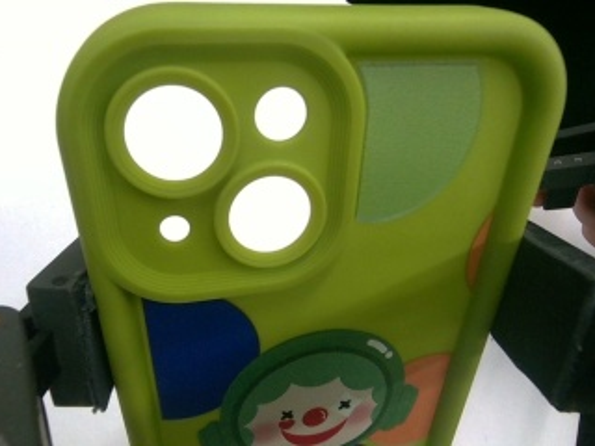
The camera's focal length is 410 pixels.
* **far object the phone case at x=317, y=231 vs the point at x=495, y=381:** the point at x=495, y=381
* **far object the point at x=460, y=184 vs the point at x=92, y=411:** the point at x=92, y=411
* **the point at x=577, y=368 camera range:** 2.7 inches
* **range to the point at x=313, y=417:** 3.1 inches
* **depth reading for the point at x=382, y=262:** 2.7 inches
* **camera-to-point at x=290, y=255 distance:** 2.4 inches
